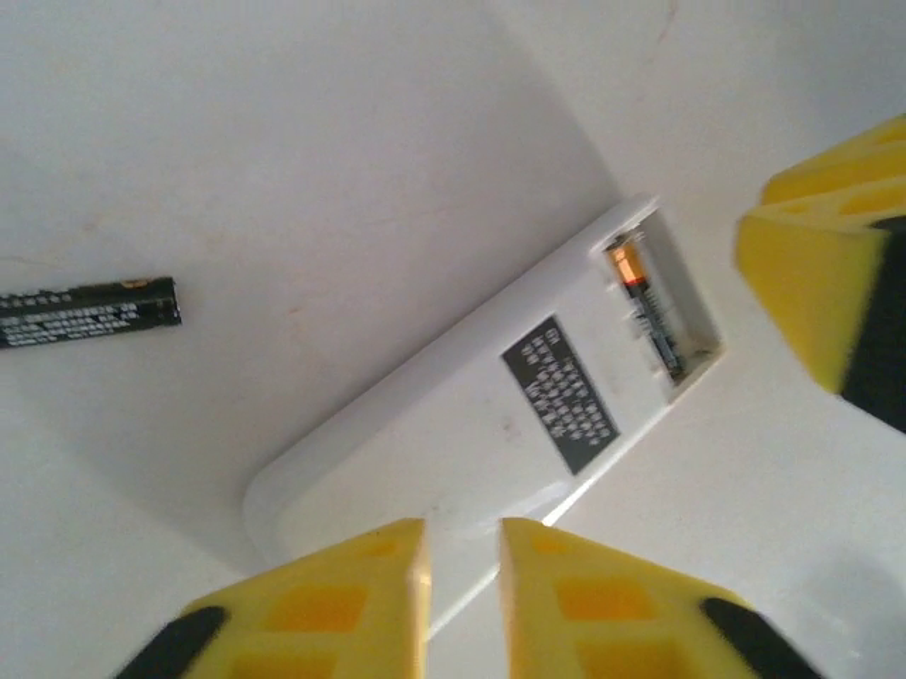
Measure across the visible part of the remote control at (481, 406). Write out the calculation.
True span ≈ 5.0 cm
Endpoints: (432, 342), (559, 508)
Span in the image = √((559 - 432)² + (508 - 342)²) = 209 px
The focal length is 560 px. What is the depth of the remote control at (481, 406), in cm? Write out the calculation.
Distance = focal length · true span / span in the image = 560 · 5.0 / 209 = 13.4 cm
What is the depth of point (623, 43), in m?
0.16
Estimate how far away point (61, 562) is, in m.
0.11
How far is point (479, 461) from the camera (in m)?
0.12
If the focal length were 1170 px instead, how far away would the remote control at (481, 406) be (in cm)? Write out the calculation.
Distance = focal length · true span / span in the image = 1170 · 5.0 / 209 = 28.0 cm
